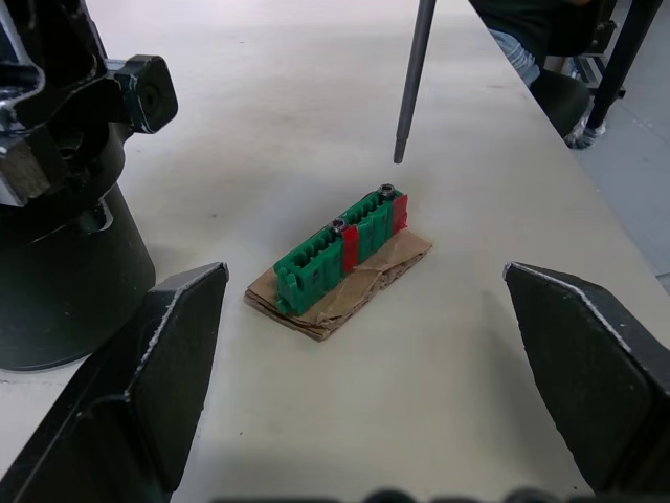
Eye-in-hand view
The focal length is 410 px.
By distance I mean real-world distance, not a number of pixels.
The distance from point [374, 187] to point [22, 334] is 11.1 cm.
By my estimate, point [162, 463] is 6.3 cm from the camera.
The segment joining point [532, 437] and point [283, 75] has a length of 20.4 cm.
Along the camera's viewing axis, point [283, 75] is 22.6 cm out.
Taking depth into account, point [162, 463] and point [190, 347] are 2.0 cm apart.
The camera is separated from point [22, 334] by 9.0 cm.
